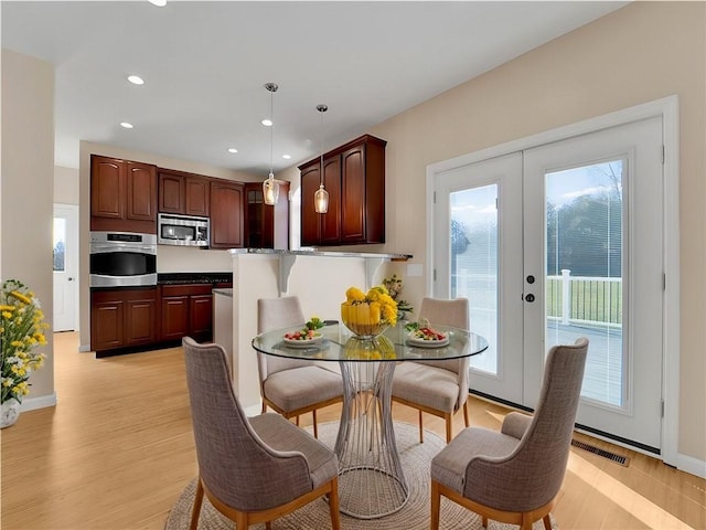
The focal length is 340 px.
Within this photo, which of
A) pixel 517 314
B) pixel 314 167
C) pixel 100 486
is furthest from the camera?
pixel 314 167

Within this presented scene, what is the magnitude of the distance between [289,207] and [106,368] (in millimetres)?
3336

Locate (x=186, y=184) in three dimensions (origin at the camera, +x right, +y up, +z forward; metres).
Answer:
(-2.47, 1.19, 5.08)

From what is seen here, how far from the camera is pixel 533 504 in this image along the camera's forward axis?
1087 mm

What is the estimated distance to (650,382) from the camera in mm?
2062

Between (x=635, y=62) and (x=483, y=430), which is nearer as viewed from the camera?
(x=483, y=430)

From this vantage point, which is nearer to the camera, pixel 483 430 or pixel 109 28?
pixel 483 430

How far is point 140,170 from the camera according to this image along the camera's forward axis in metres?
4.60

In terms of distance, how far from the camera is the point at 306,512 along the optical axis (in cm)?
159

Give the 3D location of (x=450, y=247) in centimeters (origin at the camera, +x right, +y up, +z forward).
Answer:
(92, 16, 322)

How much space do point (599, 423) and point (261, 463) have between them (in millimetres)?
2328

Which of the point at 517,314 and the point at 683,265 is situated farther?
the point at 517,314

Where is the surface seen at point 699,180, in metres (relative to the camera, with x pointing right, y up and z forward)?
(1.91, 0.46, 1.88)

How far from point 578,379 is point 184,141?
4.97 m

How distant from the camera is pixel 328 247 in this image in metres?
4.82

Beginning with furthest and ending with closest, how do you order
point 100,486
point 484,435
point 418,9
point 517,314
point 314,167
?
1. point 314,167
2. point 517,314
3. point 418,9
4. point 100,486
5. point 484,435

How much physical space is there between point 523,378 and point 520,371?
0.05 m

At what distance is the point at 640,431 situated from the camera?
210cm

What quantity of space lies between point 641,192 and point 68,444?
395 centimetres

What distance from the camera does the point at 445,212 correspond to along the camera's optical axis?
10.6 feet

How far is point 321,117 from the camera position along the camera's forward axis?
374 centimetres

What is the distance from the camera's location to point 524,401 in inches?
105

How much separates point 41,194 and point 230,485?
9.91ft
